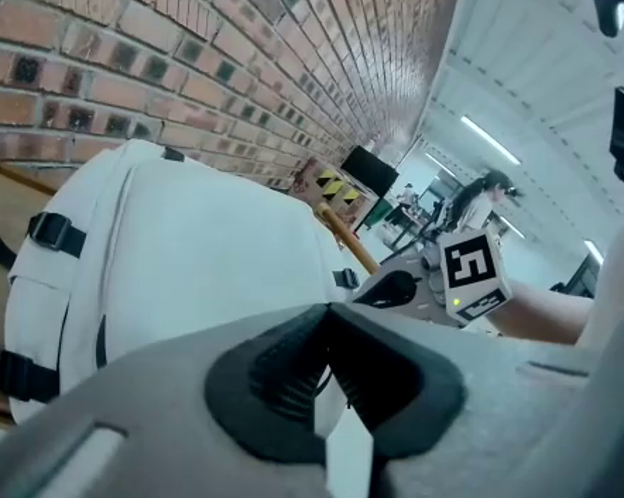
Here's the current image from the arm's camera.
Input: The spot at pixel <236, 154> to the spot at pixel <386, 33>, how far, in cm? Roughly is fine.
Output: 87 centimeters.
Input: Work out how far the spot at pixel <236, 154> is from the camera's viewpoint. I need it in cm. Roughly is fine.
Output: 62 centimeters.
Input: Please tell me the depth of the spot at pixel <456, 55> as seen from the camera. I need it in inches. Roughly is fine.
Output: 68 inches.
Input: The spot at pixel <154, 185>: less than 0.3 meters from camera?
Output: Yes.
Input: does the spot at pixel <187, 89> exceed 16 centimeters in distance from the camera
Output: Yes.
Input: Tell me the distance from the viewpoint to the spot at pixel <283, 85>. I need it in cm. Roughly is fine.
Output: 52 centimeters.
